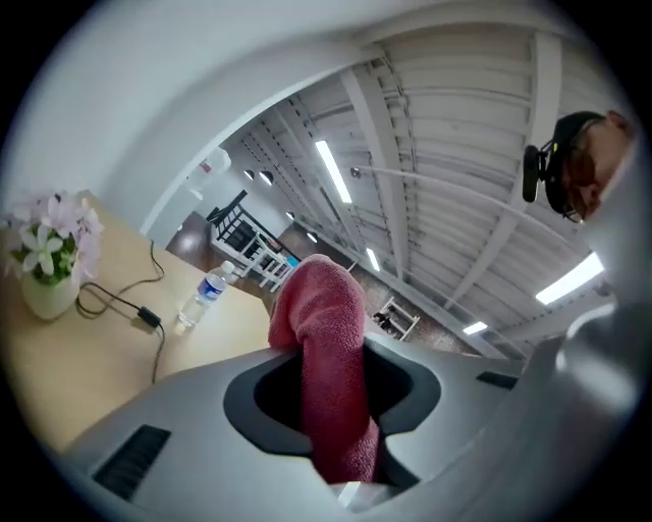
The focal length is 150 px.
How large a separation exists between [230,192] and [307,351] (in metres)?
5.503

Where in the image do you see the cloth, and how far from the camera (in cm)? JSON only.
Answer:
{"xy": [329, 366], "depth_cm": 7.8}

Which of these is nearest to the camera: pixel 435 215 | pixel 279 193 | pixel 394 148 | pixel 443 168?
pixel 443 168

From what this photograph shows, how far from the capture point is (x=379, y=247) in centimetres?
466.2

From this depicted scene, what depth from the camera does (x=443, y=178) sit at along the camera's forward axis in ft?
5.220

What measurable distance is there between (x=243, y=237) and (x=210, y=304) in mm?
3431

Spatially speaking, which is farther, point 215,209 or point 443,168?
point 215,209

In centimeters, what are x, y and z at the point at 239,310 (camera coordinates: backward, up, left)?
(-62.4, -24.5, 39.9)

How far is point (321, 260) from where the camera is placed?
0.111 m

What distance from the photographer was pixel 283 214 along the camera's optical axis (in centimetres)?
515.4

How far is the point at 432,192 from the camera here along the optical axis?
190.7 cm

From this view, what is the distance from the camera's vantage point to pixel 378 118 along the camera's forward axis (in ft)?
4.447

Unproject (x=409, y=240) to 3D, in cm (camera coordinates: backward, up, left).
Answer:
(-323.2, 37.9, -184.6)

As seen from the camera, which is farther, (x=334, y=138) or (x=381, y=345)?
(x=334, y=138)

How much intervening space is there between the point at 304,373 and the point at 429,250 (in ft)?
11.753

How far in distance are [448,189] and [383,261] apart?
3.431 m

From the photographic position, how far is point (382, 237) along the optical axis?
4.069 metres

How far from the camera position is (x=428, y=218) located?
2349 millimetres
